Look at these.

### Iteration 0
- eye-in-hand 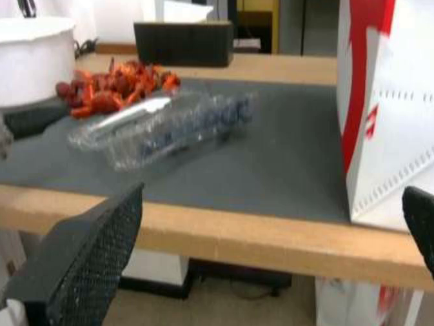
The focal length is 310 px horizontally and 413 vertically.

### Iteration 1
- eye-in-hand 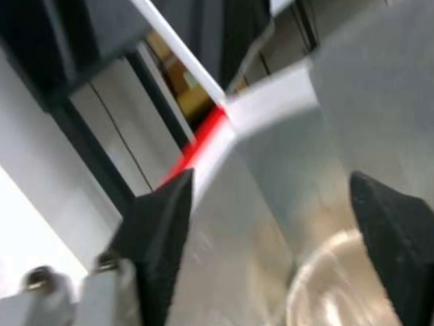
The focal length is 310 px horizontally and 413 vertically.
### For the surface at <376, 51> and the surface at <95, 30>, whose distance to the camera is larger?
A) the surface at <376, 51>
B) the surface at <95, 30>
B

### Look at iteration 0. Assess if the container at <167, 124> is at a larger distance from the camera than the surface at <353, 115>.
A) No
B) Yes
B

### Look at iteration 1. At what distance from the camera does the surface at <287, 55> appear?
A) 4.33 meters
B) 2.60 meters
B

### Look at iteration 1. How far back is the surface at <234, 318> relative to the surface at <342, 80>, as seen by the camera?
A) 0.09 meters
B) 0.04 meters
B

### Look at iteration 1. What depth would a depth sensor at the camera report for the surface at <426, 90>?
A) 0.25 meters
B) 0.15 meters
A

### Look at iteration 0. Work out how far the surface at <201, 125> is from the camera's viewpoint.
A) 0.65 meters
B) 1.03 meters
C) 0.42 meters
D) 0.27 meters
C

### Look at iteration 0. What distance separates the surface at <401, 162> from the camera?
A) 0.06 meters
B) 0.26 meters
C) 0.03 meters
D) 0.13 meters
B

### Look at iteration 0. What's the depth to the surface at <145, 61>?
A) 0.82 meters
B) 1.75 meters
A

